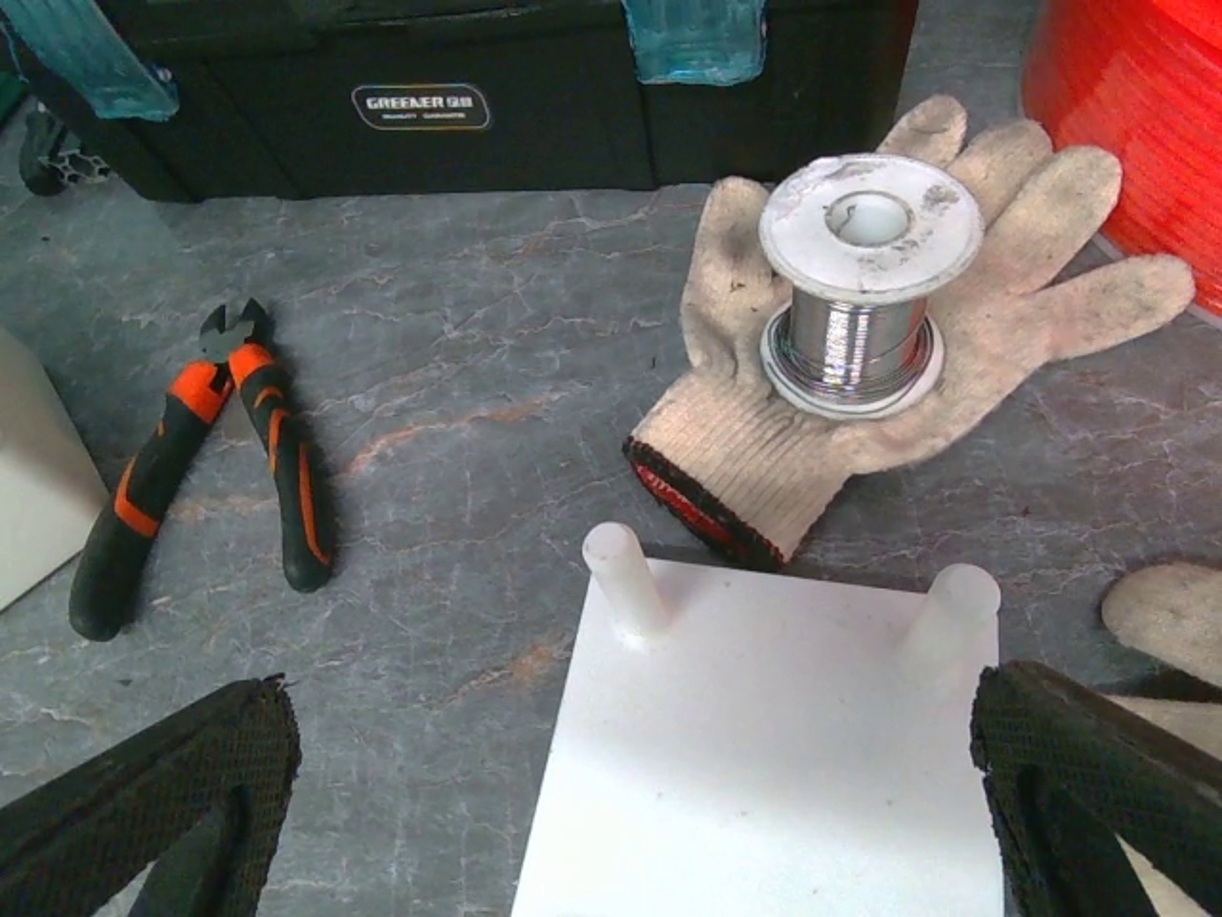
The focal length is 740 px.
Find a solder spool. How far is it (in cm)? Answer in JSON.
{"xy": [867, 230], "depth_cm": 22.0}
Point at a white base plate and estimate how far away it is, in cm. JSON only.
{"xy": [749, 765], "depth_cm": 20.0}
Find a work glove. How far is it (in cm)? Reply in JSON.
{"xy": [745, 467], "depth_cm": 24.5}
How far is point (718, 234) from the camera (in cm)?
30.3
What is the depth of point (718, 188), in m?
0.31
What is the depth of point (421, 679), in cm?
24.5
